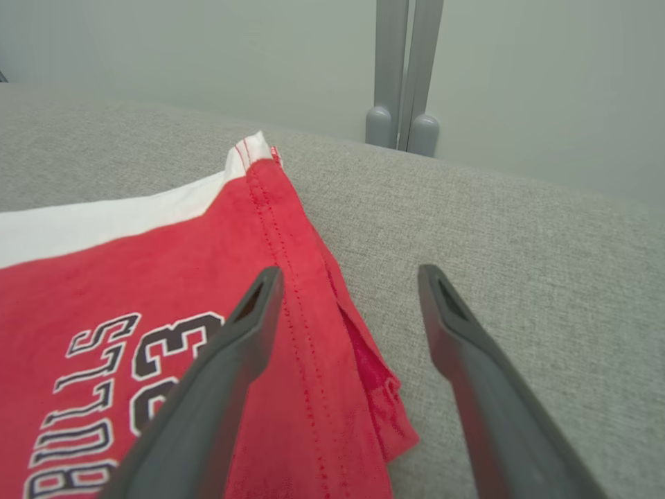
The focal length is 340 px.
Input: Which one's nearer, the grey post at (396, 69) or the garment at (67, 277)? Tell me briefly.
Output: It looks like the garment is nearer.
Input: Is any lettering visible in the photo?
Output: Yes, there is lettering.
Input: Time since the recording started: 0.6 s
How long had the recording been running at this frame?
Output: It had been running for 0.6 s.
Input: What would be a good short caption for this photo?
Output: Red jersey on a grey surface
Input: Judging by depth only, is pixel (541, 118) nearer to the viewer than pixel (159, 66)? Answer yes or no.
Output: yes
Input: Between pixel (111, 215) and pixel (118, 28), which is further from where the shot was taken? Tell me briefly.
Output: It would be pixel (118, 28).
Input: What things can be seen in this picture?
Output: A red and white jersey, a grey surface, two grey posts and two gripper fingers.
Input: If I'm looking through this camera, how far away is pixel (497, 105)? Roughly is fine. Tell me briefly.
Output: It's roughly 43 centimeters from the lens.
